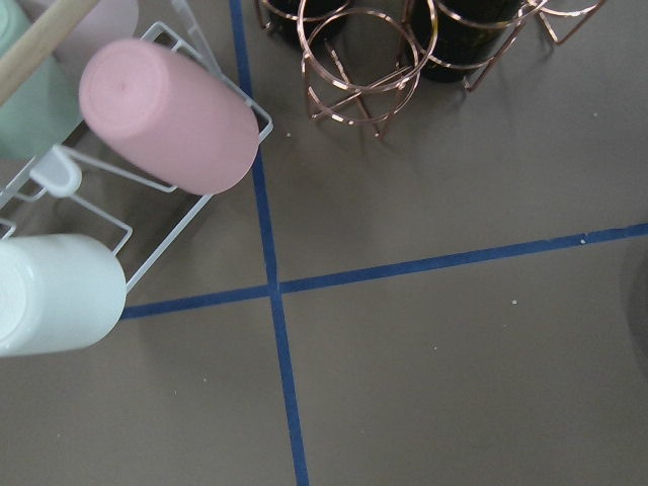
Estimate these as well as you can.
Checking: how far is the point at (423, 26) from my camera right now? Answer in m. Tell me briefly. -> Around 0.336 m.
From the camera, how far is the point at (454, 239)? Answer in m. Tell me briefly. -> It's roughly 0.396 m from the lens.
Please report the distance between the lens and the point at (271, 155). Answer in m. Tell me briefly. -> Around 0.400 m.
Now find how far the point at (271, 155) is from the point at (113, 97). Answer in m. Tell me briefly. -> Somewhere around 0.171 m.
